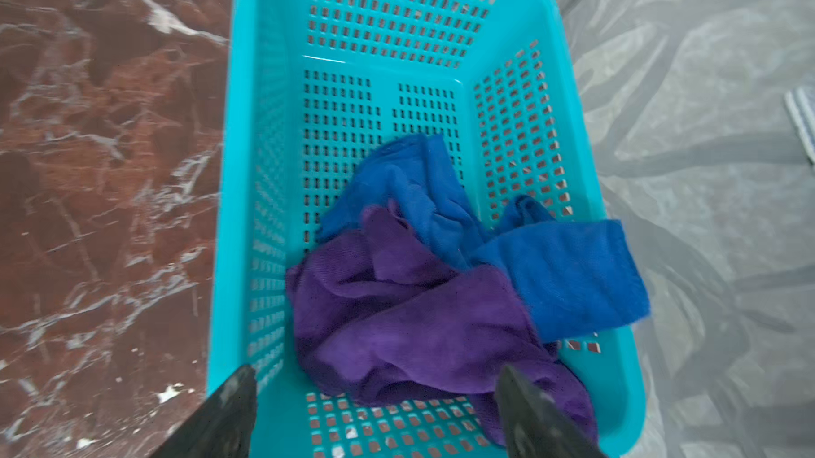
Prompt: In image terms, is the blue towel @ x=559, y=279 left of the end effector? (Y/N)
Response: N

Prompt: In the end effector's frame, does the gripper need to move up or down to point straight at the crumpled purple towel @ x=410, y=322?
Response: down

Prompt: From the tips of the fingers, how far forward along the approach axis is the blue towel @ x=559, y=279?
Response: 10.4 centimeters

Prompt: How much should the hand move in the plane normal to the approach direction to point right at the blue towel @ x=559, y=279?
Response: right by 13.2 centimeters, down by 5.0 centimeters

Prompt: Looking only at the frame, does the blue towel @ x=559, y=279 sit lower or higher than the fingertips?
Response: higher

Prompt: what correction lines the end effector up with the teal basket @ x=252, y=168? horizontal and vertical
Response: left by 6.4 centimeters, up by 3.0 centimeters

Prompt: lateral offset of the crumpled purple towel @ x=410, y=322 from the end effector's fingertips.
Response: right by 2.5 centimeters

